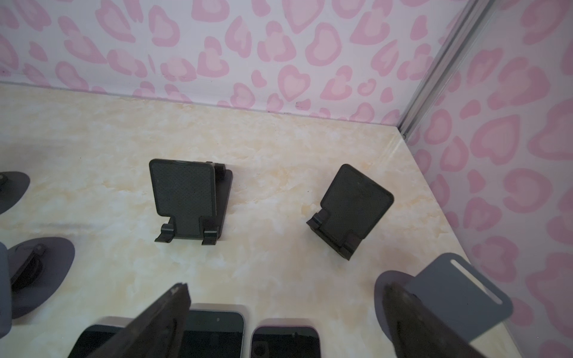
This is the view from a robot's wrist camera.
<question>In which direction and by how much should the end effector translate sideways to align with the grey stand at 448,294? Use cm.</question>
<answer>Right 15.1 centimetres.</answer>
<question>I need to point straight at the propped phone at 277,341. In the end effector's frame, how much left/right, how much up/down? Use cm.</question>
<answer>Left 0.6 centimetres and down 14.5 centimetres.</answer>
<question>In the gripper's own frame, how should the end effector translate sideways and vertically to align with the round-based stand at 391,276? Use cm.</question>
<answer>Right 14.3 centimetres and down 14.0 centimetres.</answer>
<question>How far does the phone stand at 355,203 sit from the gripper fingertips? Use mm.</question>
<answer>174 millimetres.</answer>
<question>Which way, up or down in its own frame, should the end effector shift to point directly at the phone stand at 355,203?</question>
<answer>Down.</answer>
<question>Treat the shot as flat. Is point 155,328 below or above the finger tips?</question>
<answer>Below.</answer>
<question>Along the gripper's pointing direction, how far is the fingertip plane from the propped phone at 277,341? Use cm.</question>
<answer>5.3 centimetres.</answer>
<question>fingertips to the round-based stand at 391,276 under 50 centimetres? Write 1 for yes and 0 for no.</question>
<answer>1</answer>
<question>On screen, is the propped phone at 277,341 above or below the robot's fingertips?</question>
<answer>Below.</answer>
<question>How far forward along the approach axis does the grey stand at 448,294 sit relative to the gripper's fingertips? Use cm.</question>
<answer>5.6 centimetres.</answer>
